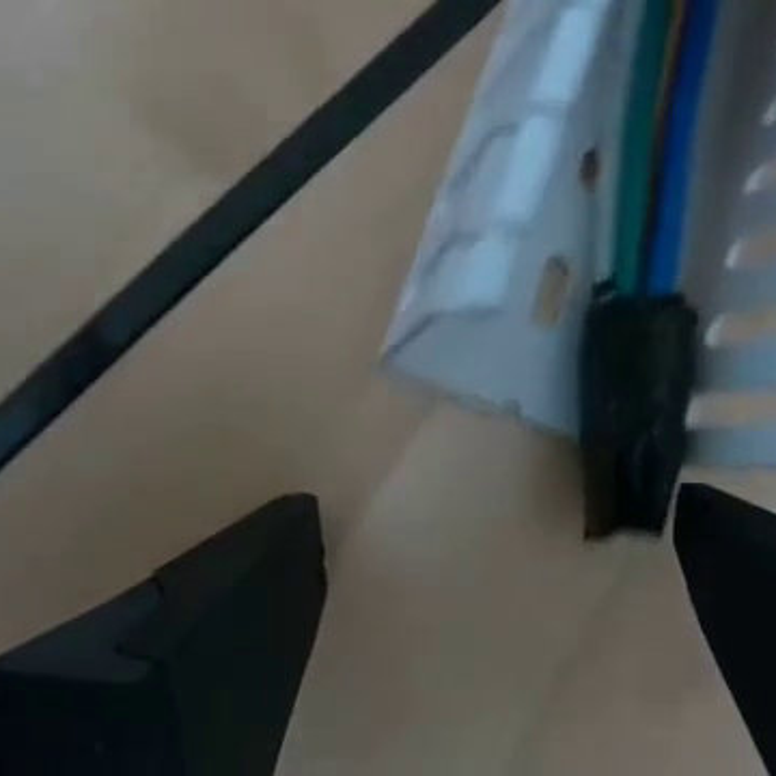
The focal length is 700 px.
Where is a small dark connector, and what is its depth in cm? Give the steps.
Pixel: (639, 326)
Endpoints: (625, 531), (642, 295)
Size in the image = sqrt((642 - 625)^2 + (531 - 295)^2) = 237 px
Actual size: about 3.6 cm
Depth = focal length * actual size / size in the image = 700 * 3.6 / 237 = 10.6 cm
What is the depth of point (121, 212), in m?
0.098
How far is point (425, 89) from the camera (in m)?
0.112
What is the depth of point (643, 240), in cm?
11.2
